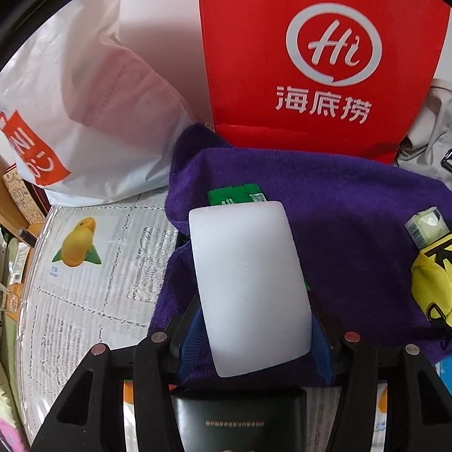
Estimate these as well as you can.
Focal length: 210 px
Which way, right or left, should you tell someone standing in front of the camera and facing it to turn so the purple towel at pixel (363, 216) is straight ahead? left
Treating the image as a 2D array with row 0 at the bottom, is the dark book at pixel (237, 417) in a lower-numbered row than the white foam block at pixel (247, 288)? yes
